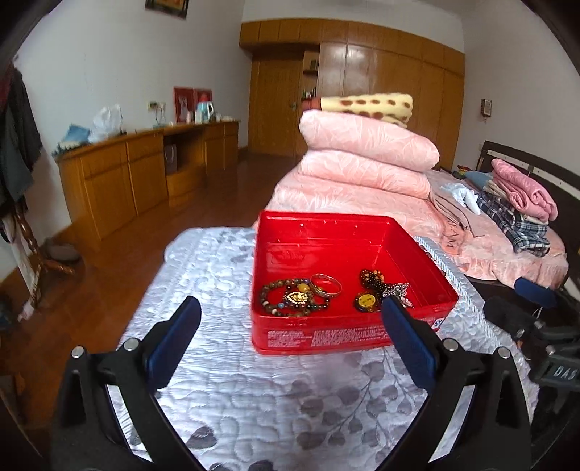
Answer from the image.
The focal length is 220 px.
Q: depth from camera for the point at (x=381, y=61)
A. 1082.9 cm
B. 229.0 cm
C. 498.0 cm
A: B
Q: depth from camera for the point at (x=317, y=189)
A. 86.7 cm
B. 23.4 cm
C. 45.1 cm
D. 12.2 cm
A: A
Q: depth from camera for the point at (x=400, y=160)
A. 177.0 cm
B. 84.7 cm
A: B
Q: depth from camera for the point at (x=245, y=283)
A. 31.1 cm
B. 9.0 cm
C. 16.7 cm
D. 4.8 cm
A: A
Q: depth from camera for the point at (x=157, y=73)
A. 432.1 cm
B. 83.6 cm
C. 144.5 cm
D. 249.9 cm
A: C
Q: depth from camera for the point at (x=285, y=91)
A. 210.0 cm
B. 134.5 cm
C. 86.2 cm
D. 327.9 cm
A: D
